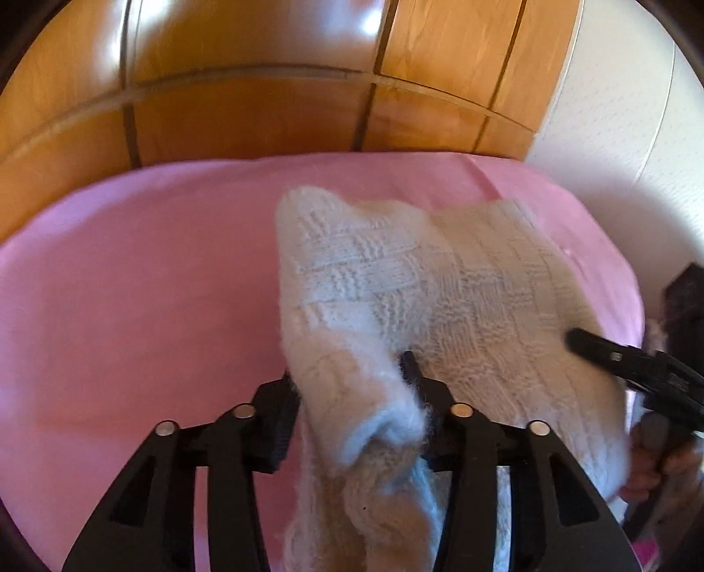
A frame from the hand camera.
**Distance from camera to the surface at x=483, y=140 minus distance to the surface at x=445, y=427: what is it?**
about 0.525 m

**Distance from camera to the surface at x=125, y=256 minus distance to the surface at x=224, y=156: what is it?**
about -0.156 m

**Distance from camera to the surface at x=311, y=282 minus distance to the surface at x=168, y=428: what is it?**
about 0.054 m

